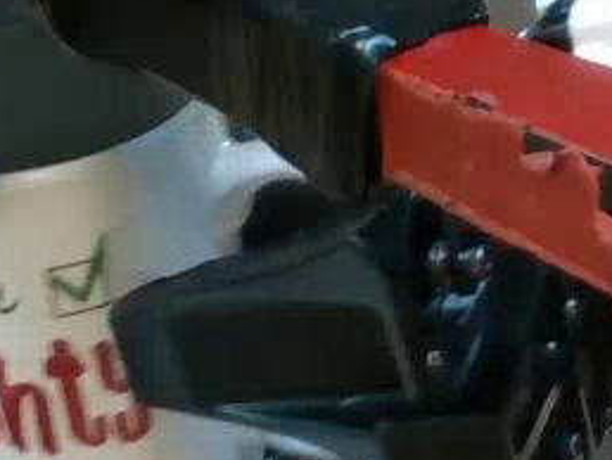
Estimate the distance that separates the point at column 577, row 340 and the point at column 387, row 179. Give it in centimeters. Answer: 7.4 cm
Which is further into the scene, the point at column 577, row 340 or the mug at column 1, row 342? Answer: the mug at column 1, row 342
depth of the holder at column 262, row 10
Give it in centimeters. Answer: 18.9 cm
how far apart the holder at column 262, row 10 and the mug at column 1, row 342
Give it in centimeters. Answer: 11.4 cm
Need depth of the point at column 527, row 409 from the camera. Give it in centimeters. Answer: 22.3 cm
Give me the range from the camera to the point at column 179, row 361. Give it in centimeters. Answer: 26.2 cm
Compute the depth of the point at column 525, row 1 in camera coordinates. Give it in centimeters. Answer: 45.2 cm
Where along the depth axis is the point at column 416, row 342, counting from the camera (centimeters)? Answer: 22.8 cm
